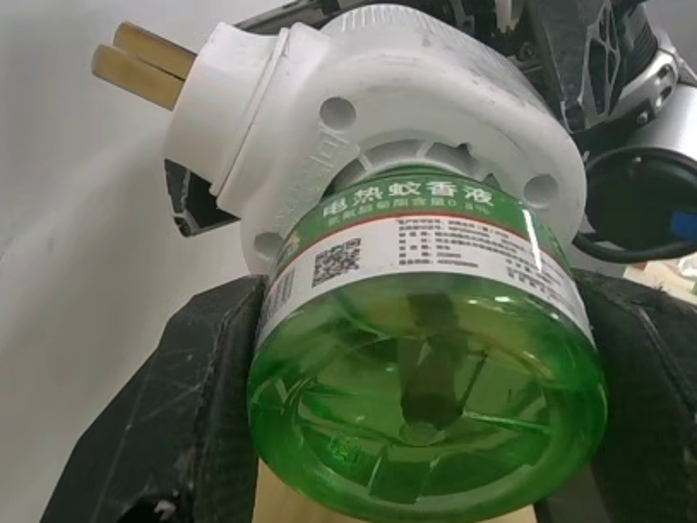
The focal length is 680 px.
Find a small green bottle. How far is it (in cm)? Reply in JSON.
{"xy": [428, 384], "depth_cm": 7.8}
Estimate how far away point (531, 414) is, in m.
0.079
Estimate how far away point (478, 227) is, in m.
0.078
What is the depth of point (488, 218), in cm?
7.9
